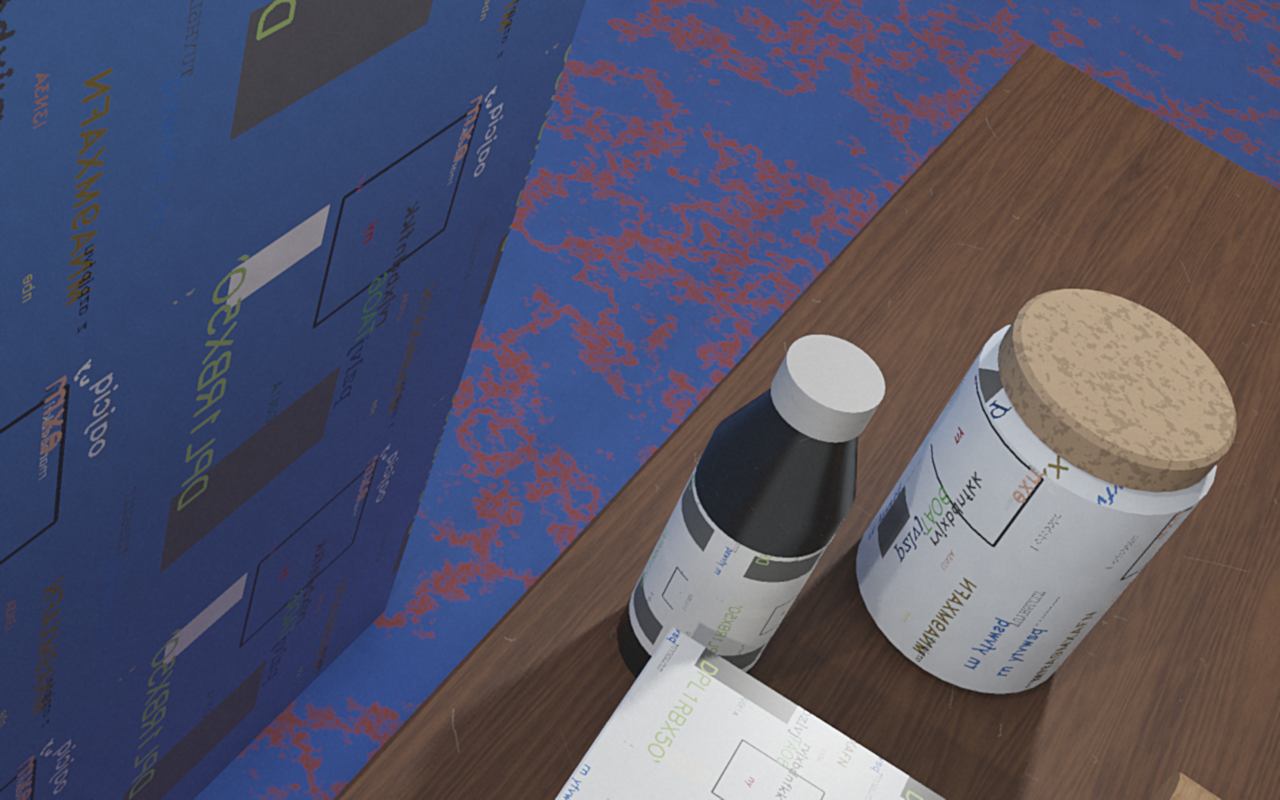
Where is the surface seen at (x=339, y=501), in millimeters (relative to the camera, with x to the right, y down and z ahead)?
(-227, 77, 1253)

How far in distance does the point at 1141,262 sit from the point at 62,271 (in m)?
0.51

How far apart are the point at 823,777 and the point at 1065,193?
44.9cm

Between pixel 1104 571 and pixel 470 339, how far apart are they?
0.82 m

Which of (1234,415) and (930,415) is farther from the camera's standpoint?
(930,415)

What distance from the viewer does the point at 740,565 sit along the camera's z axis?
50.2 centimetres

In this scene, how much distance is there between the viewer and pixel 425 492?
1677 millimetres

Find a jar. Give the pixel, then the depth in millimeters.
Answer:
(1044, 489), 521 millimeters

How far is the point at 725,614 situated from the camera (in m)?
0.52

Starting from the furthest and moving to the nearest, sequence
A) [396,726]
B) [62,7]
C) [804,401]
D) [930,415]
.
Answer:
[396,726] > [930,415] > [62,7] > [804,401]

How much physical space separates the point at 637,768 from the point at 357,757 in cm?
104.6

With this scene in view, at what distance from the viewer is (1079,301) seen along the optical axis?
551 mm

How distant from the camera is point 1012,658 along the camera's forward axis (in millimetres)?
574

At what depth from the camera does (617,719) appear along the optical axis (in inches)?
18.42

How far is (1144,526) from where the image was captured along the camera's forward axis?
52.5cm

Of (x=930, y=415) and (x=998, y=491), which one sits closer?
(x=998, y=491)

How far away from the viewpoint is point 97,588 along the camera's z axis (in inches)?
37.76

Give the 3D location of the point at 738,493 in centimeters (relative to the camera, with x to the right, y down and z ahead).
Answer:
(2.9, 2.7, 48.7)
